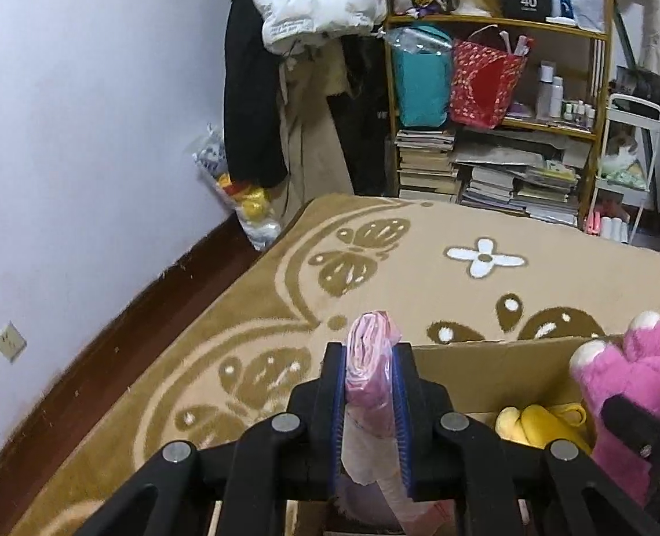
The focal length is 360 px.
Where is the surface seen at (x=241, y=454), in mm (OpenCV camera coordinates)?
(-19, 38, 66)

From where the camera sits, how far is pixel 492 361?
0.24m

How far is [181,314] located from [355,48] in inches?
43.77

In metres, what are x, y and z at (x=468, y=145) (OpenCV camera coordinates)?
(0.457, -0.414, 1.084)

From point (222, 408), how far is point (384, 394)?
305 mm

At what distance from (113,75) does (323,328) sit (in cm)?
97.3

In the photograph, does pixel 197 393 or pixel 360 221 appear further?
pixel 360 221

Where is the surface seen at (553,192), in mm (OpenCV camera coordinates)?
(750, -258, 1020)

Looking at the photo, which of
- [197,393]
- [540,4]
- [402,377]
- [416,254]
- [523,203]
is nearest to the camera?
[402,377]

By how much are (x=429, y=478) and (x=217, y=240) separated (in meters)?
1.37

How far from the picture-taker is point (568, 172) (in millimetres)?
962

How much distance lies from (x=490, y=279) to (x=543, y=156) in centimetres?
85.5

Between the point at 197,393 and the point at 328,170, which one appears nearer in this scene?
the point at 197,393

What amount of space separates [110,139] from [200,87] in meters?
0.36

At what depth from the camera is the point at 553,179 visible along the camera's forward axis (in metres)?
0.98

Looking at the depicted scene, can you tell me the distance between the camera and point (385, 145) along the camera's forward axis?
118.5 cm

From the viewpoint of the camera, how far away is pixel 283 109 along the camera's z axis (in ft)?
3.36

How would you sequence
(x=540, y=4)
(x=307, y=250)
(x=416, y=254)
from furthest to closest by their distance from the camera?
(x=540, y=4), (x=307, y=250), (x=416, y=254)

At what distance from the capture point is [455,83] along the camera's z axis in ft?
2.92

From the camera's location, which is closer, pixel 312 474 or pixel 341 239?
pixel 312 474

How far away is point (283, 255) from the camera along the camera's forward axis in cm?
56.7

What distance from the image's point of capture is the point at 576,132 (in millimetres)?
844

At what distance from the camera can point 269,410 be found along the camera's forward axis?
13.49 inches
